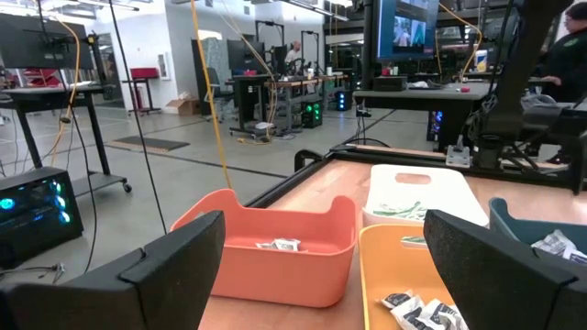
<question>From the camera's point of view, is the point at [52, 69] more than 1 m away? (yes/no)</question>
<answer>yes</answer>
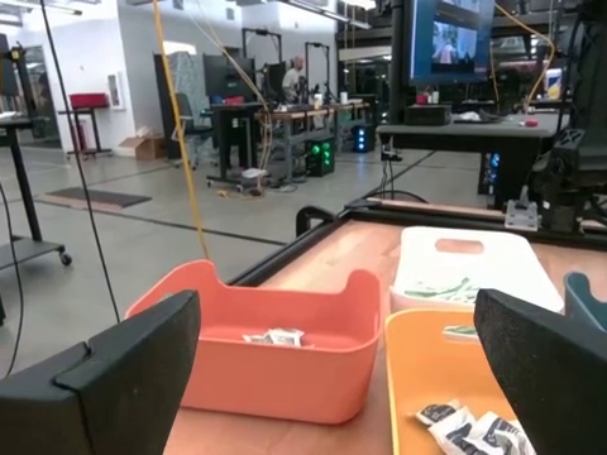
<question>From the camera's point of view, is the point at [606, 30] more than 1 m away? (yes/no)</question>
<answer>no</answer>
